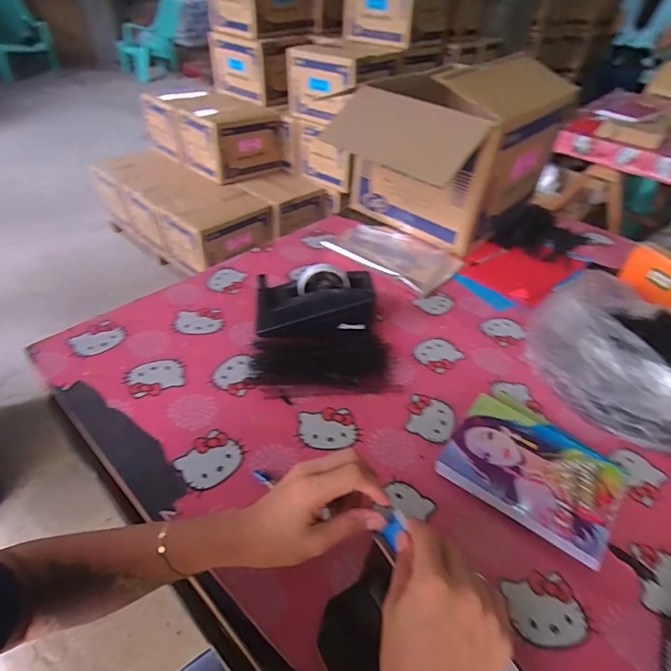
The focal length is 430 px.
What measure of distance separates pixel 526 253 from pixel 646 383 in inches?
21.22

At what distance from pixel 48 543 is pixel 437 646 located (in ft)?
1.137

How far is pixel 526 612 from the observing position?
1.488 ft

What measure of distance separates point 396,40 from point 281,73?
0.667 meters

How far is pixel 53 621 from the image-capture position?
37.1 centimetres

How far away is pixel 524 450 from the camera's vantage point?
568 millimetres

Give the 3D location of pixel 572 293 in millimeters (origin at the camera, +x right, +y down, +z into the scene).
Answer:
(358, -64, 647)

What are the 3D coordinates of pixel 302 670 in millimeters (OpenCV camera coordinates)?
(-31, 314, 402)

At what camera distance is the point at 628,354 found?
569 millimetres

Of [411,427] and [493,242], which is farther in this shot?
[493,242]

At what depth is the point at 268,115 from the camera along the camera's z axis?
8.329ft

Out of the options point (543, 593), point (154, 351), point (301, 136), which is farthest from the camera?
point (301, 136)

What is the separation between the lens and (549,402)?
676 millimetres

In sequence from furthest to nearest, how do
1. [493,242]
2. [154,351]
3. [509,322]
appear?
[493,242], [509,322], [154,351]

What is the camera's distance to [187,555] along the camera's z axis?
0.369 meters

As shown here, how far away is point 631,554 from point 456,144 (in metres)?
0.912

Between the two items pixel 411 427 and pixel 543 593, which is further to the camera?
pixel 411 427

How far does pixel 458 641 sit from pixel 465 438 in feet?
1.057

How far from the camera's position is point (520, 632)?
440 millimetres

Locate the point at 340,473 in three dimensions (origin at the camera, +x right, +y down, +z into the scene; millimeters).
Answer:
(4, 114, 353)

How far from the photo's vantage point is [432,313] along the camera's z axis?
32.95 inches

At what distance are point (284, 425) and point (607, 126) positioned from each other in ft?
6.970

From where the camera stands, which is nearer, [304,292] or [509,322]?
[304,292]
